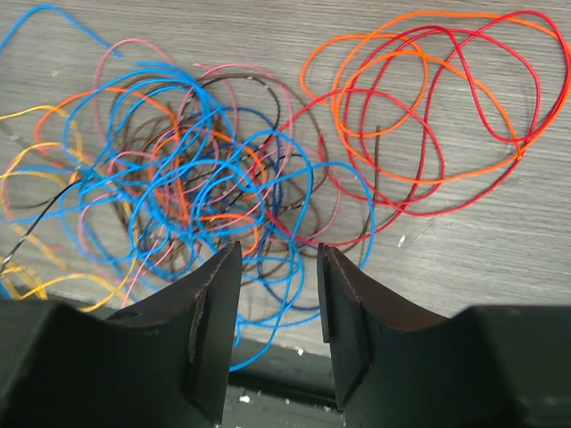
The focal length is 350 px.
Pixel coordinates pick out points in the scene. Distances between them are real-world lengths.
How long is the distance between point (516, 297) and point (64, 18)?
1.241 ft

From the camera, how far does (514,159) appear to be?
22.3 cm

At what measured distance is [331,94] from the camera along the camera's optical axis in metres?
0.220

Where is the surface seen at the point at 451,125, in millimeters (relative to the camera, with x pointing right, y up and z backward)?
(107, 58, -227)

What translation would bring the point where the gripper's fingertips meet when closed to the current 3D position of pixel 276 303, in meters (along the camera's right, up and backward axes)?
(-0.005, -0.049, -0.110)

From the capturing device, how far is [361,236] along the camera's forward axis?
0.243 metres

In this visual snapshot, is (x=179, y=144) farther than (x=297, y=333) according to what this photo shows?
No

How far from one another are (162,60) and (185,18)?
33 mm

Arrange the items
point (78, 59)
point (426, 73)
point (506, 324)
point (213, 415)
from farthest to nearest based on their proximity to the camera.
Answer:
point (78, 59)
point (426, 73)
point (213, 415)
point (506, 324)

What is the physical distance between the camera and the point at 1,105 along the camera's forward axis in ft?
0.890

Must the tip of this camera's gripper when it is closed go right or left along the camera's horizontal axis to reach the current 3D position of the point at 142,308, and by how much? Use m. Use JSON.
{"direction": "left", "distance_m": 0.030}

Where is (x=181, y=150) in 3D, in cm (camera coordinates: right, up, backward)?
(-7.2, 4.3, -23.8)

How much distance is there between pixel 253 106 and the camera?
0.798 feet

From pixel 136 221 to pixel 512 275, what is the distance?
0.269 metres

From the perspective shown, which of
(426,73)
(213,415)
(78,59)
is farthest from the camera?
(78,59)

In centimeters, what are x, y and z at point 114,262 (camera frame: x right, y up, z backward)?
(-13.6, -3.9, -27.4)

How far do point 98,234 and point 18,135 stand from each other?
101mm

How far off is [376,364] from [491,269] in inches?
8.34

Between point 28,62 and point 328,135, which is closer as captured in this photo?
point 328,135

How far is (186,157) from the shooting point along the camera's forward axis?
24.8cm

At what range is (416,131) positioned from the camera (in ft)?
0.755

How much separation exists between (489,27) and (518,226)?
128mm

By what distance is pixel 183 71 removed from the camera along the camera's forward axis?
24.6 centimetres

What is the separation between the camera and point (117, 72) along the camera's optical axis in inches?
10.02

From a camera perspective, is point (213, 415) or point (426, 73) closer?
point (213, 415)

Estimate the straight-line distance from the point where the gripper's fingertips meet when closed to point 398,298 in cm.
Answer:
6.8

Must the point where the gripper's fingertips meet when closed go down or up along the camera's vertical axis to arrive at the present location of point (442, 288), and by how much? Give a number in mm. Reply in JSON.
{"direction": "down", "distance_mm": 34}
